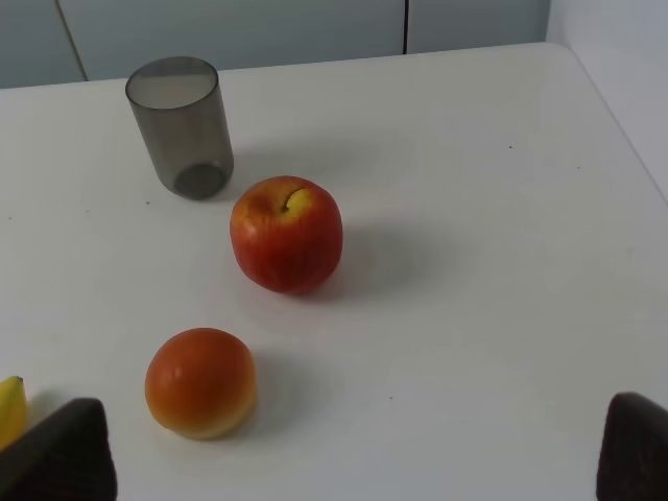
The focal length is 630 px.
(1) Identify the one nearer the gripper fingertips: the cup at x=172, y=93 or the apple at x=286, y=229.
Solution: the apple
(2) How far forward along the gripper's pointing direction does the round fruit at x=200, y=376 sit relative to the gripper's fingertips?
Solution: 20.6 centimeters
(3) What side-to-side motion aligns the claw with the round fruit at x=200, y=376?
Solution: 7.8 centimeters left
